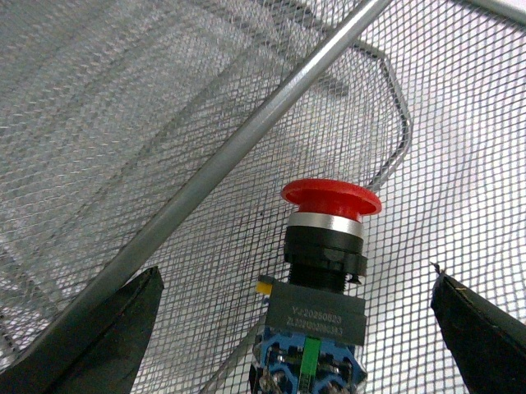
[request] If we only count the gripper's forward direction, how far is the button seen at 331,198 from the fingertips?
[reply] 18 millimeters.
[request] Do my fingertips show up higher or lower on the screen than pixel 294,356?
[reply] Higher.
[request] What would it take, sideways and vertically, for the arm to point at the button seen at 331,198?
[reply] Right by 14 millimeters, then up by 15 millimeters.
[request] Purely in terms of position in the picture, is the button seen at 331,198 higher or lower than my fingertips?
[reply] Higher.
